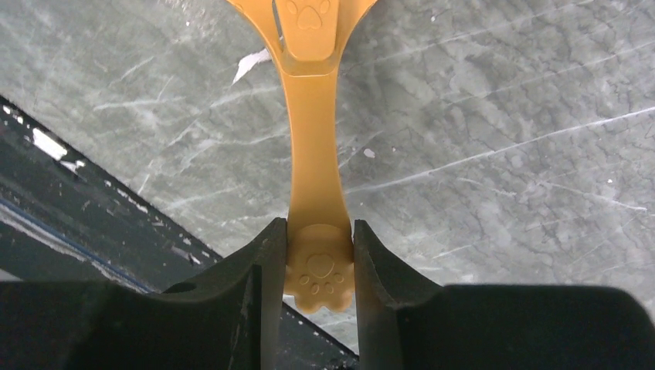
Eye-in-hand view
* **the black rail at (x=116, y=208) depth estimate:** 8.7 in
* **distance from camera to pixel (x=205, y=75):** 7.2 in
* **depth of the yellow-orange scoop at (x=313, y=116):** 4.9 in
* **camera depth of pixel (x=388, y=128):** 8.0 in
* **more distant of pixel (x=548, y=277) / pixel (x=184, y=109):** pixel (x=548, y=277)
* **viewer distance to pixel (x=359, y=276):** 4.4 in
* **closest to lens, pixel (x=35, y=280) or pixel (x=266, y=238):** pixel (x=266, y=238)
